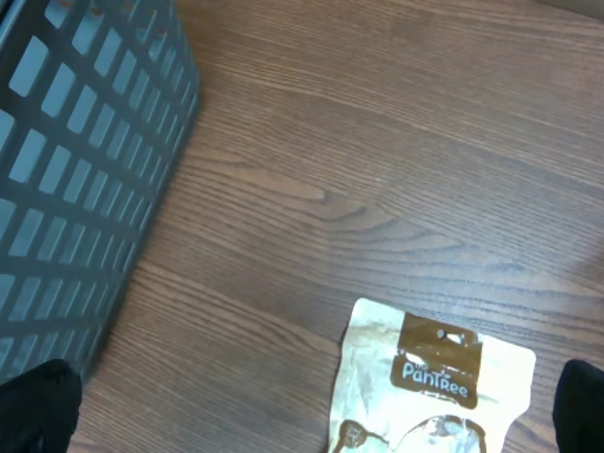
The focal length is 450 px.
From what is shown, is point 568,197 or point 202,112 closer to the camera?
point 568,197

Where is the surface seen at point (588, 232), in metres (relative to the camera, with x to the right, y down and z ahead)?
(0.253, 0.005, 0.391)

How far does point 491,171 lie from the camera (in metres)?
0.409

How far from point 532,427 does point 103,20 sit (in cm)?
42.6

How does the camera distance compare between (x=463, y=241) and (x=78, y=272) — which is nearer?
(x=78, y=272)

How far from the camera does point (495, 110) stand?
1.377 ft

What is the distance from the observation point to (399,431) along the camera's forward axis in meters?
0.356

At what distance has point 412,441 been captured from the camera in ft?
1.159

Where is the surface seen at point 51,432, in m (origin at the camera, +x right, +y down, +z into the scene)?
(-0.047, 0.039, 0.085)

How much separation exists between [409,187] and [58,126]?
0.946 ft

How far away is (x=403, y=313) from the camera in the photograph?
39.3 cm

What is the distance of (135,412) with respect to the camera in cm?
39.8

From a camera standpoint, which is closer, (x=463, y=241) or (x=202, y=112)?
(x=463, y=241)

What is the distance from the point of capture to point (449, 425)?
1.156 ft

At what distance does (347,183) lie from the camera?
41.9cm

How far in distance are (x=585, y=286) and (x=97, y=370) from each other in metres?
0.438

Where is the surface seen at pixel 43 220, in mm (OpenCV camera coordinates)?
(-141, -3, 246)

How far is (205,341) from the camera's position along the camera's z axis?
40.4 cm

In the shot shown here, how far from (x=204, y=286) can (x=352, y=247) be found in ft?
0.458

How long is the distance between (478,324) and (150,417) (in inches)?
11.74

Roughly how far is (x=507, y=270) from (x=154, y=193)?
314mm

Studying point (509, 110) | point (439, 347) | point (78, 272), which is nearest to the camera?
point (78, 272)

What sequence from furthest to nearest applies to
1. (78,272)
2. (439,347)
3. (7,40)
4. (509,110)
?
(509,110)
(439,347)
(78,272)
(7,40)
